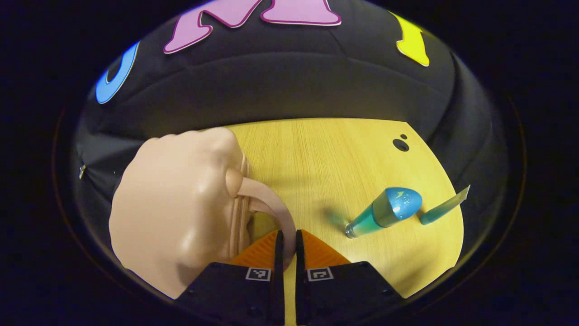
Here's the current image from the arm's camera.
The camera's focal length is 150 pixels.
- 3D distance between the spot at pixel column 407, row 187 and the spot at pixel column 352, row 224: 0.19 meters
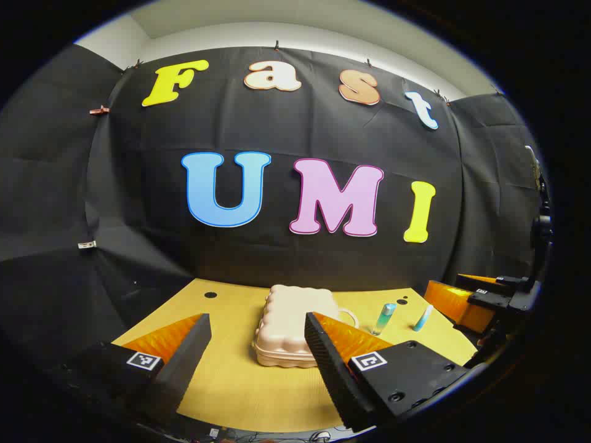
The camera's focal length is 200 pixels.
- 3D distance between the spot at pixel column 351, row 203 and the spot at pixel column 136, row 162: 0.92 meters
